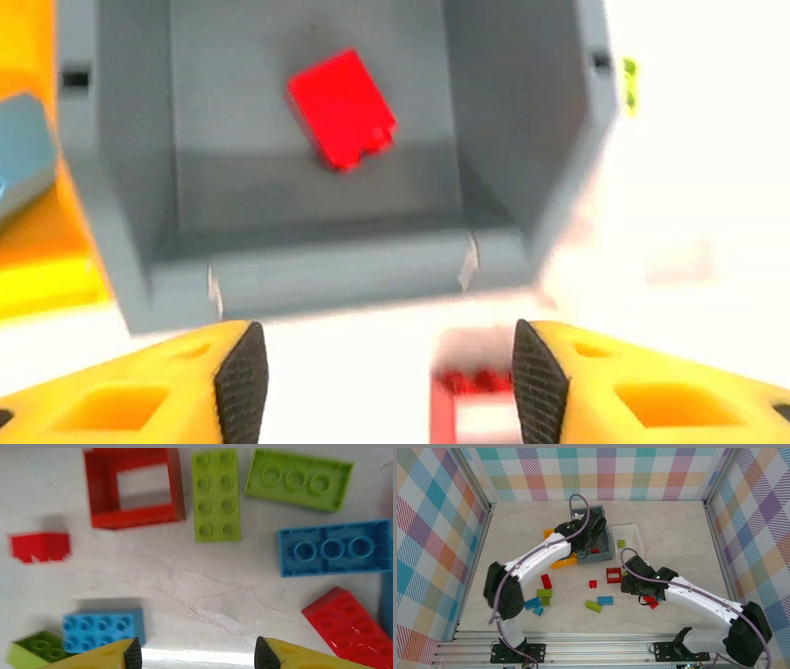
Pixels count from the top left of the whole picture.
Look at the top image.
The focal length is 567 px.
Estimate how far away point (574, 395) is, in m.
0.066
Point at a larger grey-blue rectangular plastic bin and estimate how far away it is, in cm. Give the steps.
Pixel: (114, 50)
Edge pixels: (59, 62), (610, 50)
Span in the image = √((610 - 59)² + (62 - 50)²) = 551 px
True span ≈ 14.8 cm
Depth = focal length · true span / span in the image = 567 · 14.8 / 551 = 15.2 cm
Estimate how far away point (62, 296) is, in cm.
19.9
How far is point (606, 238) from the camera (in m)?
0.286
